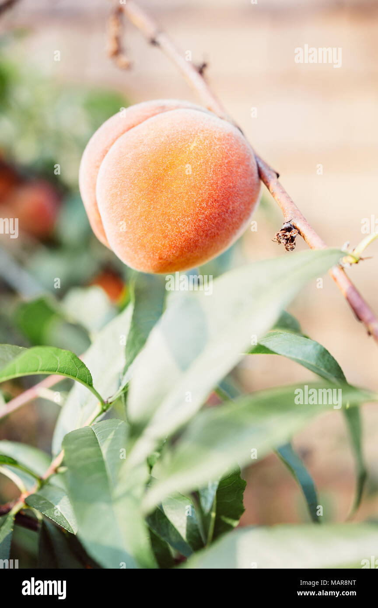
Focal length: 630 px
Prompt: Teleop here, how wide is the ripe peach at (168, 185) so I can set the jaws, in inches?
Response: 2.6in

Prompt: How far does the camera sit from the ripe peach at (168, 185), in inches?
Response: 8.9in

